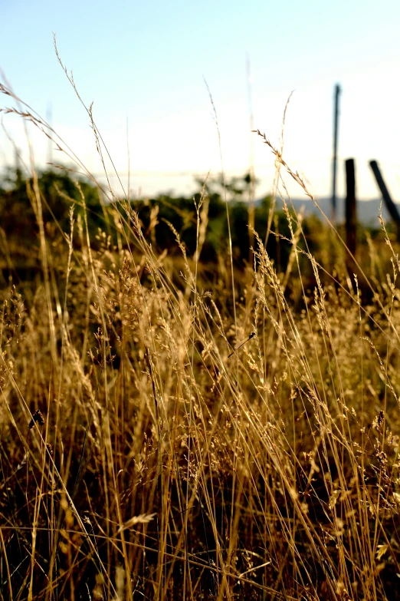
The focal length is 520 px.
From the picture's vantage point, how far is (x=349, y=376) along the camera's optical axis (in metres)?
2.71

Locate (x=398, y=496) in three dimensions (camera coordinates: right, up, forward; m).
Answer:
(0.45, -0.45, 1.20)

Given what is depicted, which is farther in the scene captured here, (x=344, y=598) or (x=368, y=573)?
(x=368, y=573)

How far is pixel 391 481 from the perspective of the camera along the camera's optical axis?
1.18m

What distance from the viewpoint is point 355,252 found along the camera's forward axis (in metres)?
5.29

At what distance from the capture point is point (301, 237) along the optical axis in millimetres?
7406

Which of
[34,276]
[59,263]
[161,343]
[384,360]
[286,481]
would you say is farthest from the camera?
[34,276]

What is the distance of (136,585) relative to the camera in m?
1.31

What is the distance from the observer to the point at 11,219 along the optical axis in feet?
29.4

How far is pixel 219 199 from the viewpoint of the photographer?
8.37 meters

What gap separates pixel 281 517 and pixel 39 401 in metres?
1.60

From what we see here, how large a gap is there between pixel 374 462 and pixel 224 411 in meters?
1.09

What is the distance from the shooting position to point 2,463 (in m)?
1.99

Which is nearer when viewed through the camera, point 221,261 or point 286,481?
point 286,481

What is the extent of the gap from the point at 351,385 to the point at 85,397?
135 cm

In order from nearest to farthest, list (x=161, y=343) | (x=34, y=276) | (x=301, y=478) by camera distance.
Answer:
1. (x=161, y=343)
2. (x=301, y=478)
3. (x=34, y=276)

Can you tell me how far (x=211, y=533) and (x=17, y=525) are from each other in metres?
0.64

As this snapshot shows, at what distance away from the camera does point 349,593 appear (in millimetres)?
1325

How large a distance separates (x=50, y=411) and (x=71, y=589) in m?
1.21

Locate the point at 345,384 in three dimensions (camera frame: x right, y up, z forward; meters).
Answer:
(0.73, -0.42, 2.63)

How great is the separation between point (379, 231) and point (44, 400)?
823 cm

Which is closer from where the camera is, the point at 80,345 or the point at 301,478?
the point at 301,478

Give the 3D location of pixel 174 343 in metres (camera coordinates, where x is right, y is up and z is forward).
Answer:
(-0.06, -0.10, 1.22)
